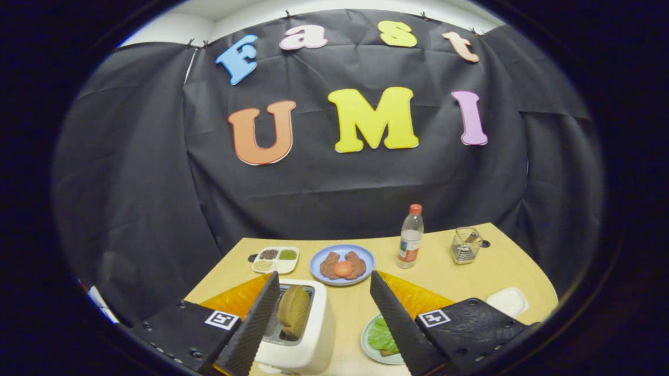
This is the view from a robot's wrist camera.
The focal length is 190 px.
* **more distant of the surface at (x=244, y=295) / the surface at (x=305, y=227):** surface at (x=305, y=227)
* **the surface at (x=231, y=232) ↔ the surface at (x=305, y=227) distance (mm):** 411
* **nearer to lens (the surface at (x=231, y=232) / the surface at (x=302, y=66)):** surface at (x=302, y=66)
* **camera range to the surface at (x=239, y=98) (mm):** 729
* **depth at the surface at (x=228, y=121) (mm):** 750
* **viewer distance to the surface at (x=390, y=216) (mm):** 825
* **the surface at (x=239, y=98) ↔ the surface at (x=244, y=295) distance (mm):** 958
* **est. distance the surface at (x=390, y=216) to the surface at (x=302, y=66) (mm):** 907
